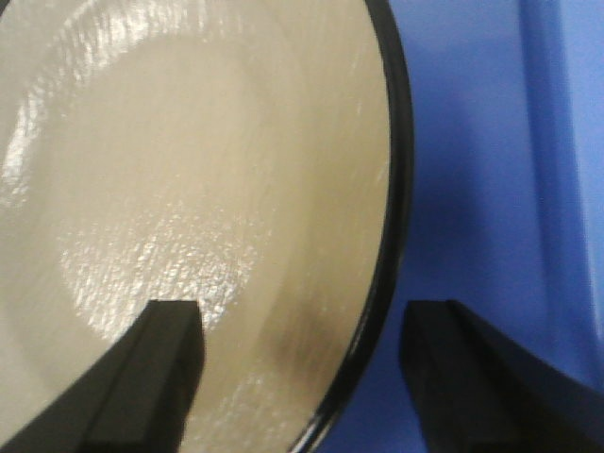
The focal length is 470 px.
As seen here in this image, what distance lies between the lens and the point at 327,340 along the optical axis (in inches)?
4.50

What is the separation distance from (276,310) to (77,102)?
13.8 centimetres

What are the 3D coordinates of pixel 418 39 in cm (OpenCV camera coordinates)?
(4.3, -6.3, 17.0)

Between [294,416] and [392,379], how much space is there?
0.182 feet

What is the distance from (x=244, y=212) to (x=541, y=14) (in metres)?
0.117

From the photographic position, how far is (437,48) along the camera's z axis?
167mm

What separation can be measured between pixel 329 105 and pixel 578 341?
9.9cm

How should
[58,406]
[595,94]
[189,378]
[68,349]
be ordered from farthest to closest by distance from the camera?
[68,349] > [595,94] > [189,378] > [58,406]

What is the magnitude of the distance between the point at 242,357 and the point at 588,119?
12.6cm

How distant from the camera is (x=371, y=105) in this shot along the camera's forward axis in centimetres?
11.6

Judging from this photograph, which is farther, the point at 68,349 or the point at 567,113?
the point at 68,349

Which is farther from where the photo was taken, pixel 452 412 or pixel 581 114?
pixel 581 114

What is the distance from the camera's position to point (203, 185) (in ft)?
0.575

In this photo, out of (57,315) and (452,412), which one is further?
(57,315)

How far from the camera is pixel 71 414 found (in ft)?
0.233

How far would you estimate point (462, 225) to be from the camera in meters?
0.156

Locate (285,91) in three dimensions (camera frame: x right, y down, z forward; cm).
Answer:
(-0.5, -3.9, 15.2)

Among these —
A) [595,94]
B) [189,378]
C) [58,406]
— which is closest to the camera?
[58,406]

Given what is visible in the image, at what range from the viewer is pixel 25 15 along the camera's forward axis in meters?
0.206

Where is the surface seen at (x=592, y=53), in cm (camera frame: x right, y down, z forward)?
(8.8, -4.8, 14.2)

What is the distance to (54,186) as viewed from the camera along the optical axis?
20.8cm

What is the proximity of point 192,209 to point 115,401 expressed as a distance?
108 millimetres

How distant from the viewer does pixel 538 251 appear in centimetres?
14.7
